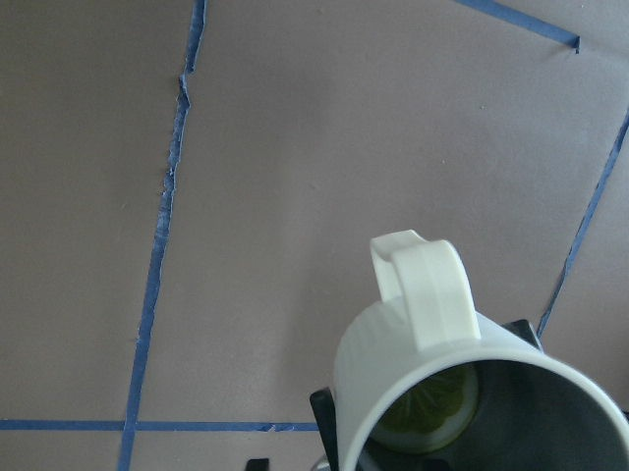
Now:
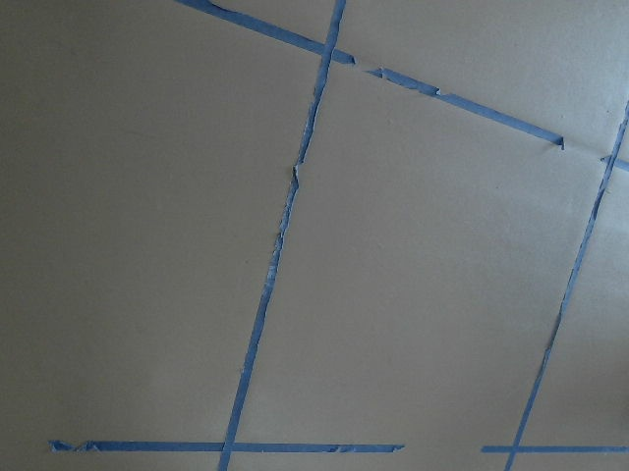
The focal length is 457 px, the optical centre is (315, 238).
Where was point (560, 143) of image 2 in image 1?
[575, 45]
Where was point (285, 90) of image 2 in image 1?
out of view
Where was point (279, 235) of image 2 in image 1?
[168, 171]
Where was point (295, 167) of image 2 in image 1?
[181, 77]
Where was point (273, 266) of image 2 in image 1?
[164, 212]
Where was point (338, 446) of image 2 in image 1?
[272, 425]
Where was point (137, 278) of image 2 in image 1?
out of view
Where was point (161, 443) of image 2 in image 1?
[43, 421]
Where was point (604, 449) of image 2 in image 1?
hidden
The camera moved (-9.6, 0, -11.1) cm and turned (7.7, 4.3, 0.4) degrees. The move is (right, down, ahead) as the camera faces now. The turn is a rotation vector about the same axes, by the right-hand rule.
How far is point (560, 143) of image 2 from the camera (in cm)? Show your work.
Match in image 1: (575, 45)
Lens distortion: small
With the camera's turn undone = (575, 45) rotated by (-7.7, -4.3, -0.4) degrees = (520, 118)
Disparity in x = 520 - 560 = -40 px
Pixels from centre = 520 - 315 = 205 px
Depth = (focal length * move right - pixels from centre * move ahead) / disparity = (457 * (-9.6) - 205 * (-11.1)) / (-40) = (-4387.2 - (-2275.5)) / (-40) = -2111.7 / (-40) = 52.8 cm
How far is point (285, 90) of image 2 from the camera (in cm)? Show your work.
Match in image 1: out of view, so can't triangulate
Depth by eye: about 40.7 cm
